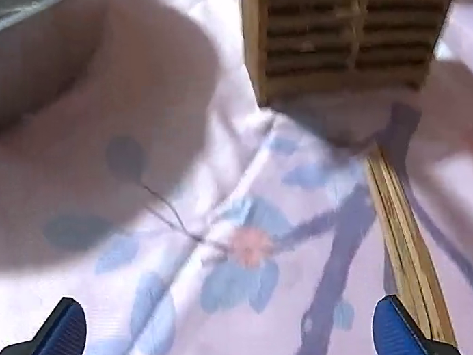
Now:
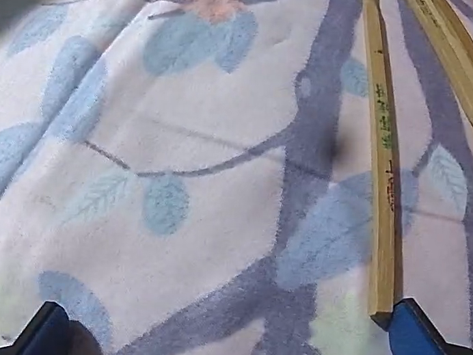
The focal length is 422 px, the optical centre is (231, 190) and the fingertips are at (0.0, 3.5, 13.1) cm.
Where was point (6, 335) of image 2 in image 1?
out of view
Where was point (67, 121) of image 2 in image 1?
[149, 342]
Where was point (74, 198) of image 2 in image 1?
out of view
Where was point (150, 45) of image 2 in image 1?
[204, 288]
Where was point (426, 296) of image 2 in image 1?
out of view
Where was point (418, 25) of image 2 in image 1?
[395, 266]
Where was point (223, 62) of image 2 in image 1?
[255, 304]
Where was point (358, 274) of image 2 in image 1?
out of view
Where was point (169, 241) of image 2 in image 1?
out of view
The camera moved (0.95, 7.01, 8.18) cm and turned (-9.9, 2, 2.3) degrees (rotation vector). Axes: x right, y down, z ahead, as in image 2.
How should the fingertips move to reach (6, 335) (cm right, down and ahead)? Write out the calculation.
Match in image 1: out of view, so can't triangulate
Depth ≈ 11.2 cm
Right of the camera ≈ -7.0 cm
Down from the camera ≈ 4.5 cm
Offset = (right, down, depth) - fingertips = (-7.0, 4.5, 11.2) - (0.0, 3.5, 13.1) = (-7.0, 1.0, -1.9) cm
Between the fingers? no
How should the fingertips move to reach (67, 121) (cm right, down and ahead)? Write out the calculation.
Match in image 1: (149, 342)
Lens distortion: too large to triangulate
Depth ≈ 14.2 cm
Right of the camera ≈ -5.9 cm
Down from the camera ≈ -2.5 cm
Offset = (right, down, depth) - fingertips = (-5.9, -2.5, 14.2) - (0.0, 3.5, 13.1) = (-5.9, -6.0, 1.1) cm
Between the fingers? no
